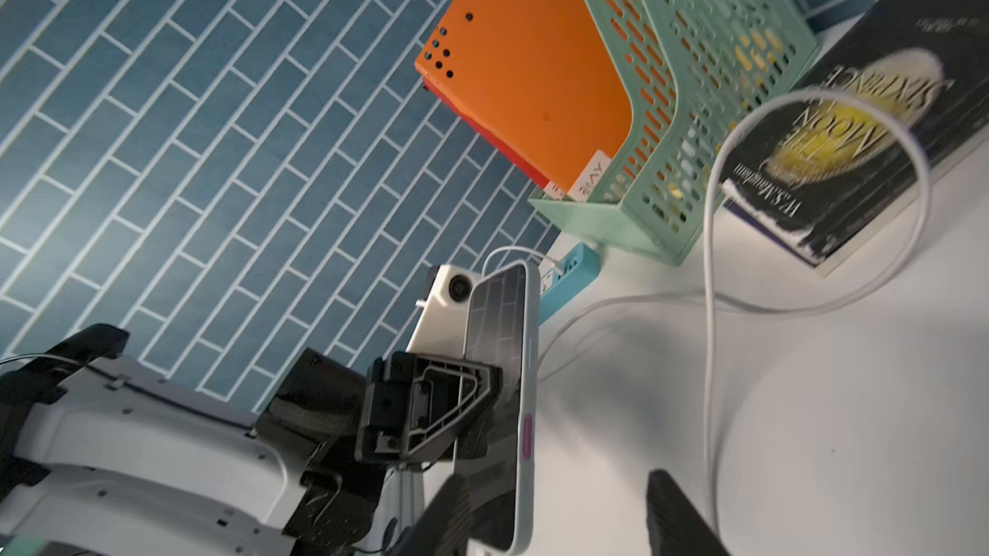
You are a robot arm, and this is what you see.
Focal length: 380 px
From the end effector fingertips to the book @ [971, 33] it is 13 inches.
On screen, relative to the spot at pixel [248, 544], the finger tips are higher.
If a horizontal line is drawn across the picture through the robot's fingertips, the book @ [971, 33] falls above it.
